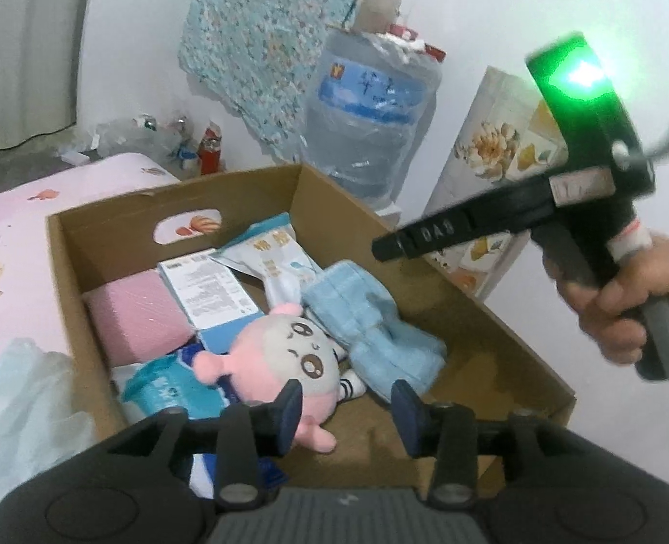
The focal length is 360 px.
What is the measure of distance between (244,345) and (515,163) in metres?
0.520

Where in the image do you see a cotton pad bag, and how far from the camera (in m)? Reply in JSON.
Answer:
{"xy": [270, 254], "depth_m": 0.389}

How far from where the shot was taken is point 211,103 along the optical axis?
5.169 feet

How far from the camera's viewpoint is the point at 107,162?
1.791ft

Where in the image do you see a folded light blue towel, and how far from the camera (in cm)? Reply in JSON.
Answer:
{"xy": [371, 331], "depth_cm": 34.4}

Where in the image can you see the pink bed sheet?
(8, 243)

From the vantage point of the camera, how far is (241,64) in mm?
1277

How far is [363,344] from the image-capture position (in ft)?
1.122

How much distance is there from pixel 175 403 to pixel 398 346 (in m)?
0.210

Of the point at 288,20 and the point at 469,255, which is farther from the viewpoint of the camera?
the point at 288,20

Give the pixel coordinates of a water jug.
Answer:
[367,123]

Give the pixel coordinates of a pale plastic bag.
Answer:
(13, 400)

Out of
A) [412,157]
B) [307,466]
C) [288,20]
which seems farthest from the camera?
[288,20]

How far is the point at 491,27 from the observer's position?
629 mm

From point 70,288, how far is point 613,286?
0.332 metres

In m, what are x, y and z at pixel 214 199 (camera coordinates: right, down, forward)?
(-0.126, -0.077, 0.360)

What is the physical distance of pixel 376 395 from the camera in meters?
0.330

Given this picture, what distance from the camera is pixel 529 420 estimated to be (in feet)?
0.268

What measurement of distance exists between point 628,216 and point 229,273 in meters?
0.365

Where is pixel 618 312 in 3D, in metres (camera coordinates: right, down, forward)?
(0.160, 0.019, 0.156)

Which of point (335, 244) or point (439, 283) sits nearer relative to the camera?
point (439, 283)

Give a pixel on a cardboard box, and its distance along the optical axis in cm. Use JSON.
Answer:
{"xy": [334, 200], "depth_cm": 40.4}

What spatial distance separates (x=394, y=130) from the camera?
0.724 m
